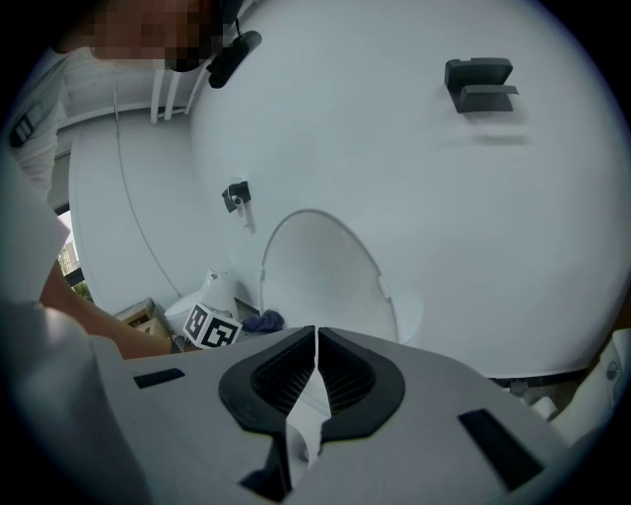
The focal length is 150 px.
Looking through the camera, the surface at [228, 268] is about 1420 mm away.
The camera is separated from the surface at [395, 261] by 437 mm.
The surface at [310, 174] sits 512 mm from the camera.
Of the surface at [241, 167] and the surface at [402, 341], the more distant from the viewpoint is the surface at [241, 167].
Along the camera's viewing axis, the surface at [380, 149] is 348 mm out.
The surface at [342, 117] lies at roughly 365 mm from the camera.
